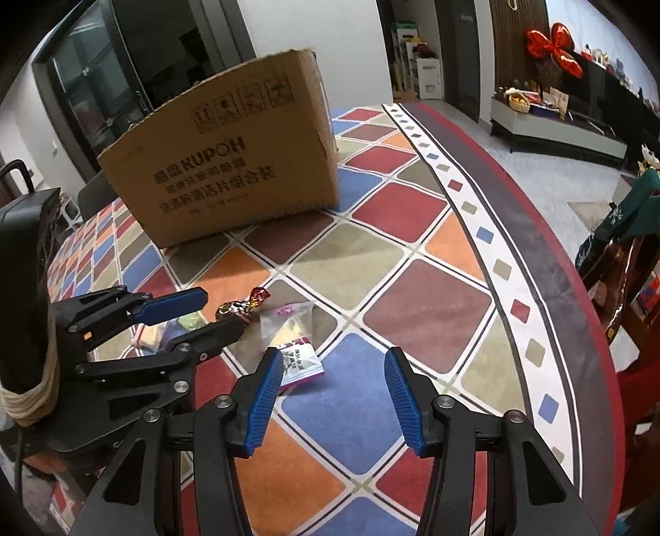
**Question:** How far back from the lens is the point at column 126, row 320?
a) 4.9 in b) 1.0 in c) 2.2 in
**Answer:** a) 4.9 in

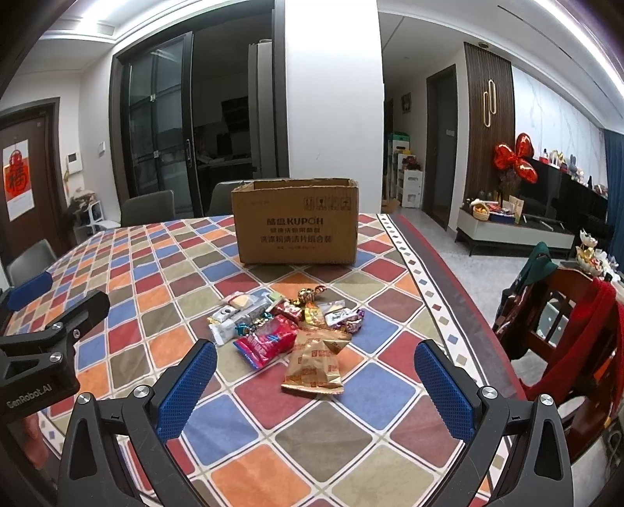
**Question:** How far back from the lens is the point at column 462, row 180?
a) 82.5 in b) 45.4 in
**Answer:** a) 82.5 in

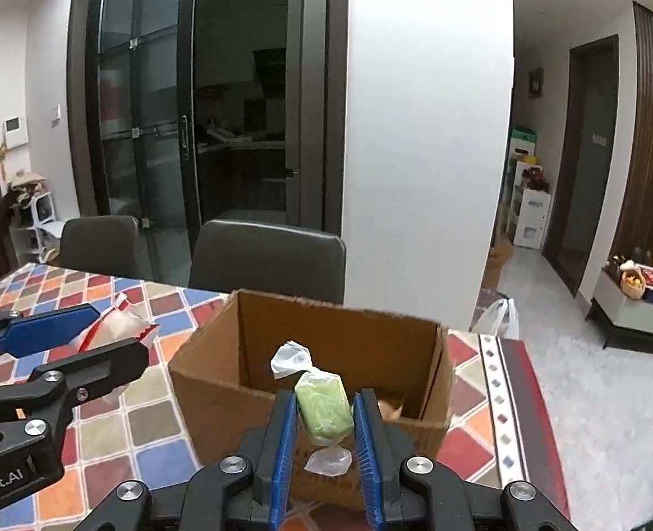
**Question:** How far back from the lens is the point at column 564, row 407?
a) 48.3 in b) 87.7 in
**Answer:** a) 48.3 in

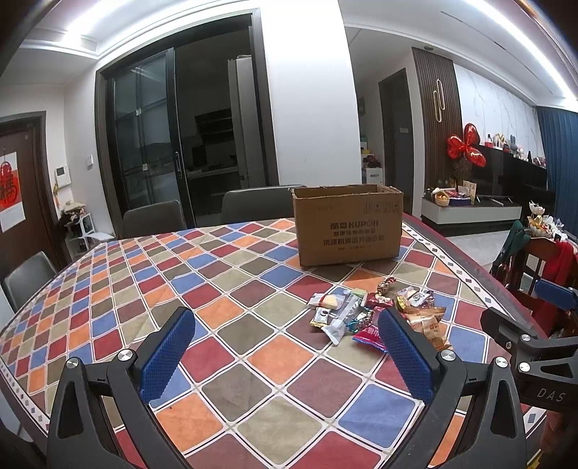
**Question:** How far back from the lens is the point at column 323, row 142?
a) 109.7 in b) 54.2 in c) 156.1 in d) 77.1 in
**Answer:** b) 54.2 in

